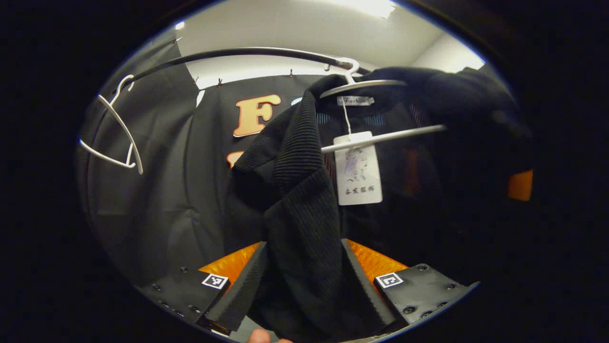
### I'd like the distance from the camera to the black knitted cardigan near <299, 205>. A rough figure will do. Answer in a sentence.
From the viewpoint of this photo, the black knitted cardigan near <299, 205> is 122 millimeters away.

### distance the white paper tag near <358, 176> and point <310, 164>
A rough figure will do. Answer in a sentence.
The segment joining the white paper tag near <358, 176> and point <310, 164> has a length of 56 millimeters.

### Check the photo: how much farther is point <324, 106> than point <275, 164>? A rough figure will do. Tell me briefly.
The range offset of point <324, 106> beyond point <275, 164> is 26 millimeters.

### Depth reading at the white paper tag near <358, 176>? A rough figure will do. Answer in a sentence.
Along the camera's viewing axis, the white paper tag near <358, 176> is 149 millimeters out.

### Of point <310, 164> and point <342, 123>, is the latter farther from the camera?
yes

